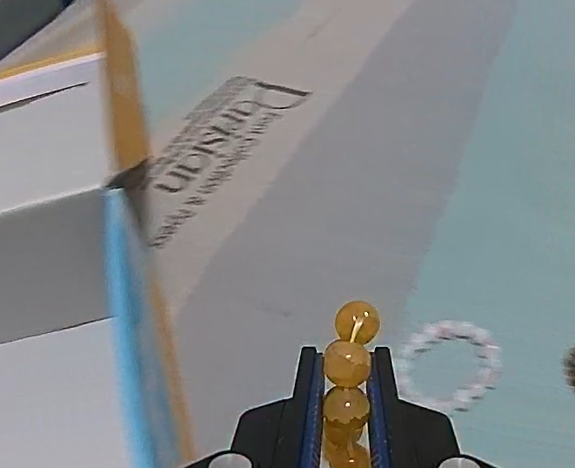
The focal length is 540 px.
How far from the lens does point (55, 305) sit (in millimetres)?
351

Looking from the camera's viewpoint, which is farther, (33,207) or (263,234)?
(263,234)

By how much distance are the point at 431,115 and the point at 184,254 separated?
29.0 cm

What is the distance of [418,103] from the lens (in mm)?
549

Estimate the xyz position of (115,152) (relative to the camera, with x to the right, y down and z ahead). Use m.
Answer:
(-0.100, -0.046, 0.298)

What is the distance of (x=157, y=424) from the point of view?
0.768 feet

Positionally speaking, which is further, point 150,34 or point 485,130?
point 150,34

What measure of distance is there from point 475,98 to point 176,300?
0.381m

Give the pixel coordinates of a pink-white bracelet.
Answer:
(448, 363)

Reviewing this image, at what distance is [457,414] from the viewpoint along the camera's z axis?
1.016 ft

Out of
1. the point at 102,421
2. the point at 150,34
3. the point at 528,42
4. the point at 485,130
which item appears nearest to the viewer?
the point at 102,421

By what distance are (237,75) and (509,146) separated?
1.046ft

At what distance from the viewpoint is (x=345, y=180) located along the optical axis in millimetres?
468

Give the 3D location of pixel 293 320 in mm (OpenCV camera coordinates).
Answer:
(4, 60, 370)

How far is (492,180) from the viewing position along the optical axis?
18.00 inches

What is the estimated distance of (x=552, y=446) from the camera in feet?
0.932

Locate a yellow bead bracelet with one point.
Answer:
(350, 363)

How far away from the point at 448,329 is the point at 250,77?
38.7 centimetres

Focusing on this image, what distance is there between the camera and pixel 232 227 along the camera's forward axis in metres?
0.437
